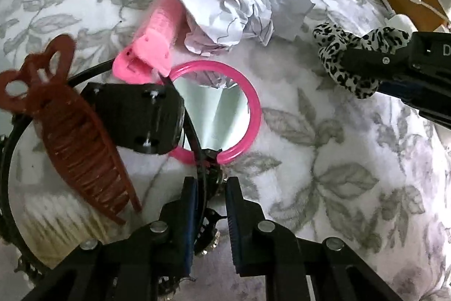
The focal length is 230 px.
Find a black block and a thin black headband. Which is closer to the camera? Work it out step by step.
Black block: at (139, 119), depth ≈ 10.6 cm
Thin black headband: at (195, 143), depth ≈ 12.7 cm
Compare the depths: 10.6 < 12.7
Answer: black block
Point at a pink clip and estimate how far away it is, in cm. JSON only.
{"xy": [151, 42], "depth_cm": 12.1}
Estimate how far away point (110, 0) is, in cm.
17.1
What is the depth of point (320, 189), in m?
0.131
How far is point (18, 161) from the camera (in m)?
0.115
